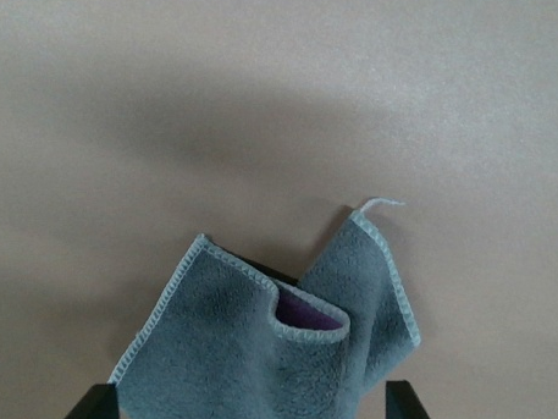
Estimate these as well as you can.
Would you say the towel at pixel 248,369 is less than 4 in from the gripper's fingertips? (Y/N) Y
